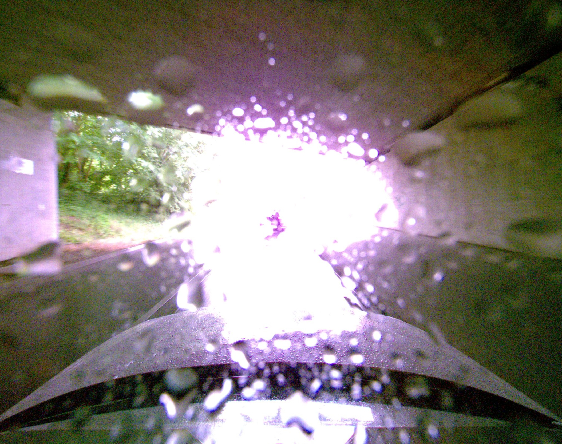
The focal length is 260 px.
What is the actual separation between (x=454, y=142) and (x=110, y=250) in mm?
12328

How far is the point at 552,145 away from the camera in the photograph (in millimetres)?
6120

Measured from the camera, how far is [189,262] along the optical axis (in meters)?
7.04

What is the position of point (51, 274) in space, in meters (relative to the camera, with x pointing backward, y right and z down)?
(-5.75, -5.31, 1.19)

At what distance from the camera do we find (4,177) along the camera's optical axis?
6.97m

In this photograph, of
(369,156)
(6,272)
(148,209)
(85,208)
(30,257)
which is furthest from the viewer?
(148,209)

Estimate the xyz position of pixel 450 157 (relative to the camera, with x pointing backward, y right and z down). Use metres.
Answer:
(-9.33, 5.92, -2.27)

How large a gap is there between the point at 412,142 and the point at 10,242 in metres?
14.9

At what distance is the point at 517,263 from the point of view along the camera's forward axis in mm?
5900

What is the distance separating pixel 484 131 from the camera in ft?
25.7

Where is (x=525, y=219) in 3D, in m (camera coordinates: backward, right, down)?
(-6.89, 6.11, -0.08)

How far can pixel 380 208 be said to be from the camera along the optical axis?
600 inches

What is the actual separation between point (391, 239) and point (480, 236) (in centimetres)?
260

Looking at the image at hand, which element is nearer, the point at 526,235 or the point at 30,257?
the point at 526,235

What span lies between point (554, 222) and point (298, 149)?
12.1 metres

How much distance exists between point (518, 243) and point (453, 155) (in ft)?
11.4

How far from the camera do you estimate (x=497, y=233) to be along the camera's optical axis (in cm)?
773

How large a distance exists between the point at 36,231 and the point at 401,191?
14.6m

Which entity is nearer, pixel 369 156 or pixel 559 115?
pixel 559 115

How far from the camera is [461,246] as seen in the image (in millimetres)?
8013

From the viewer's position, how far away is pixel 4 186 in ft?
22.9

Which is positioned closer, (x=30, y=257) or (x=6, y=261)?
(x=6, y=261)

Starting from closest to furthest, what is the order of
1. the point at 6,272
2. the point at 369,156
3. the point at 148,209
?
the point at 6,272
the point at 369,156
the point at 148,209
